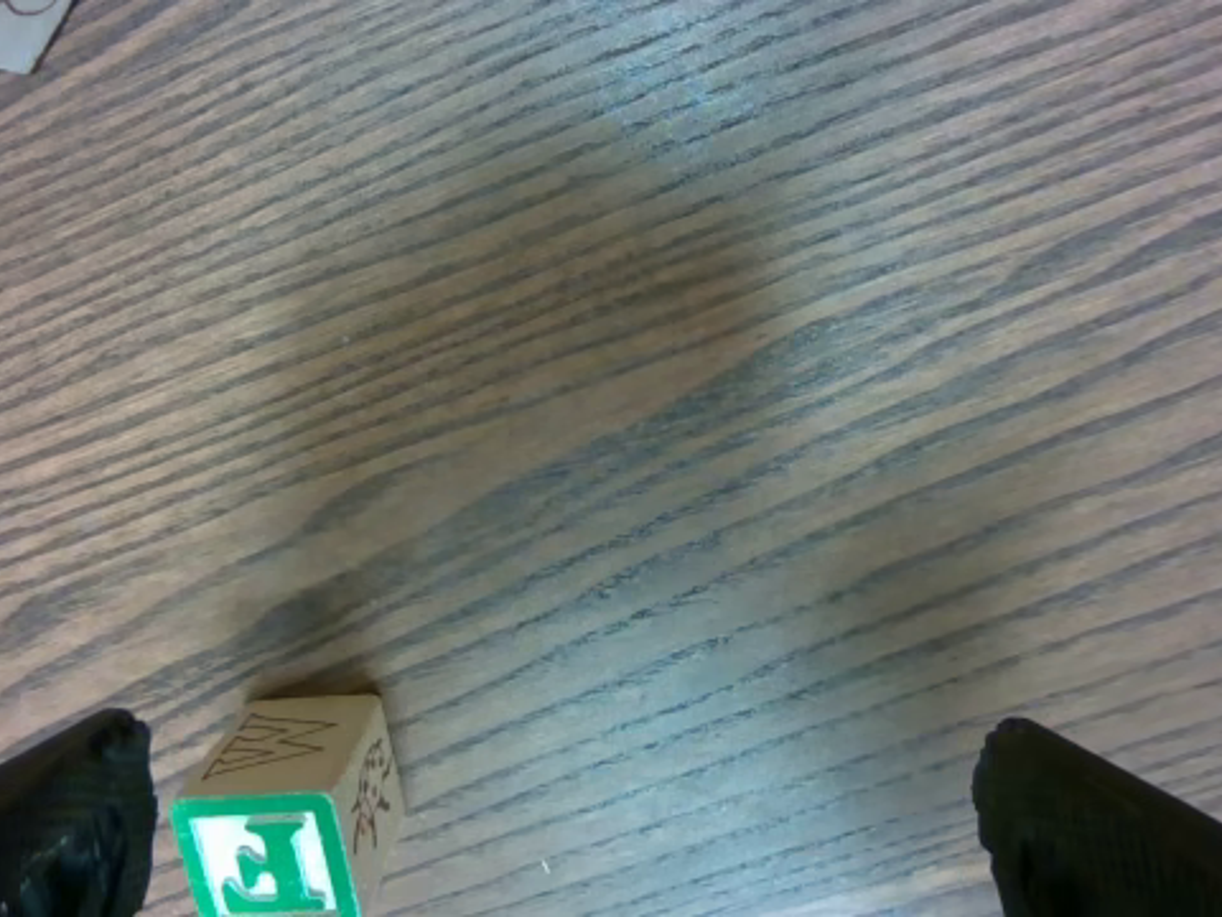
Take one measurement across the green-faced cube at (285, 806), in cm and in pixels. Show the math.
True size ≈ 4.4 cm
Endpoints: (174, 806), (403, 806)
Size in pixels = 403 − 174 = 229 px
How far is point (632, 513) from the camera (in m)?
0.155
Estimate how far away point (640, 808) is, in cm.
17.3
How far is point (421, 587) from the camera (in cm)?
16.2
